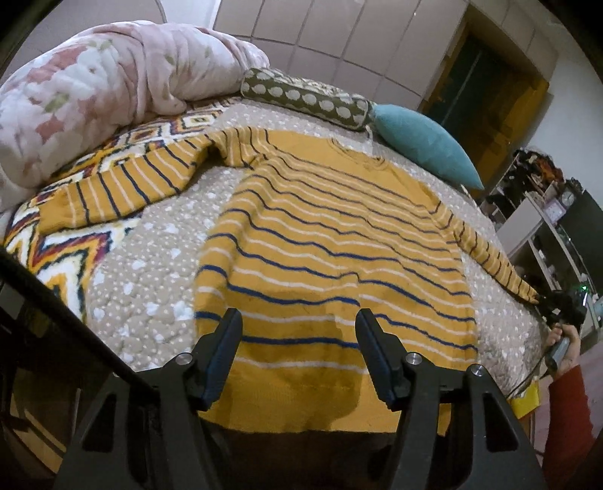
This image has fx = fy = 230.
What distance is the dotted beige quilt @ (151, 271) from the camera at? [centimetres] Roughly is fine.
18 centimetres.
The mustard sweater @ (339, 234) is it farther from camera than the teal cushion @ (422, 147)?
No.
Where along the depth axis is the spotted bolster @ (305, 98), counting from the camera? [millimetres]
564 millimetres.
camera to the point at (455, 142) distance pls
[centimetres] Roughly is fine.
57 centimetres.
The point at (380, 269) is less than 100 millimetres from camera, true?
No.
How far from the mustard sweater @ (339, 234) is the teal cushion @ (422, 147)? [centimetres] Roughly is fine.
51 centimetres.
